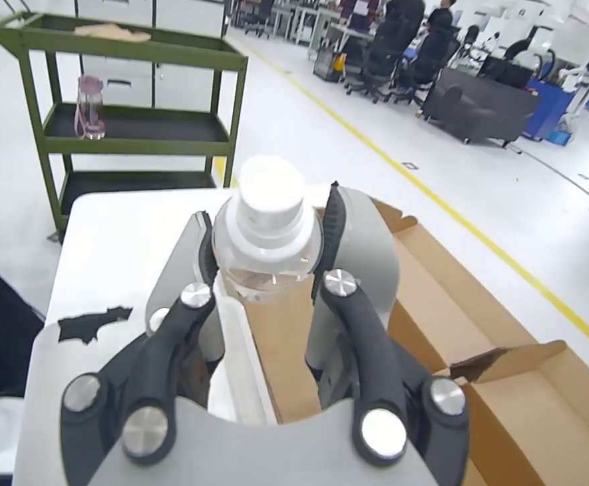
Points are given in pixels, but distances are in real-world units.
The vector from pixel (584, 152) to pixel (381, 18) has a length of 309 centimetres.
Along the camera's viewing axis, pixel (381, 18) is 380 centimetres out.
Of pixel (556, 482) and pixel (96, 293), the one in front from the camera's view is pixel (556, 482).
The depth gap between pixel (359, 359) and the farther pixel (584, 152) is 382 centimetres.
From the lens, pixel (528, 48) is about 287 centimetres away.
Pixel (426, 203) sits 207 centimetres from the camera.
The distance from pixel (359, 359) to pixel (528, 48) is 404 centimetres.
